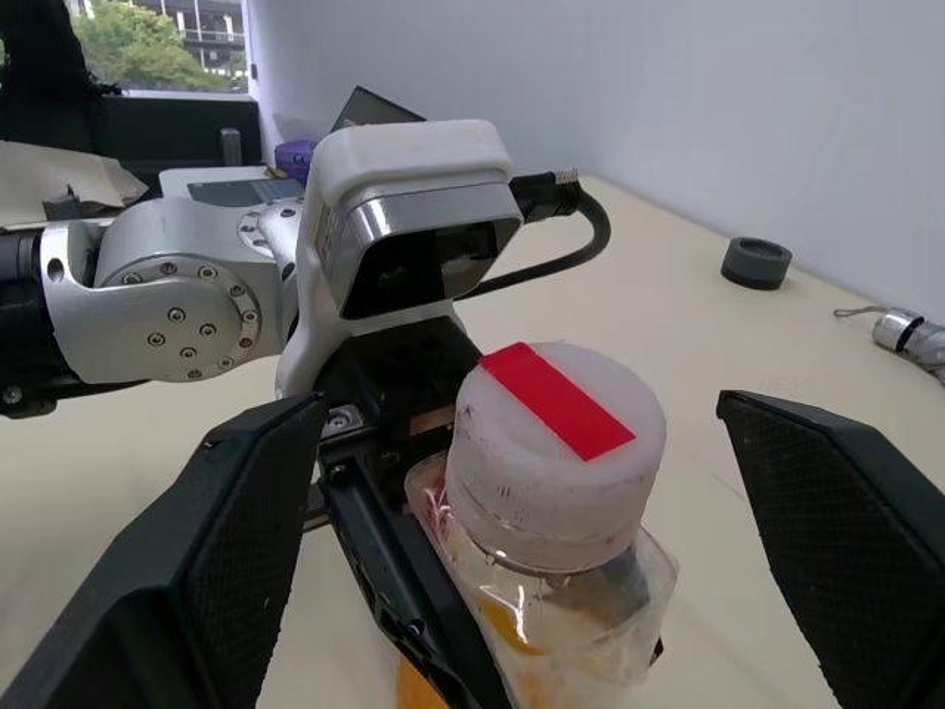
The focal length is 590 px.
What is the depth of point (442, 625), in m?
0.116
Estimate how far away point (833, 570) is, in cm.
7.3
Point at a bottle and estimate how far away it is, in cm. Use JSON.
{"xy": [529, 510], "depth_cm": 10.1}
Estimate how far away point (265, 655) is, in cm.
7.3
